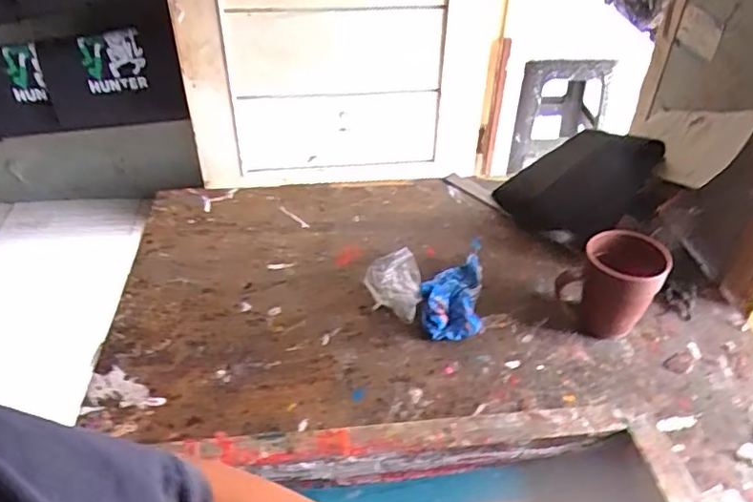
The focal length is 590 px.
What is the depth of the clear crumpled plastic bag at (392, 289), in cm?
67.3
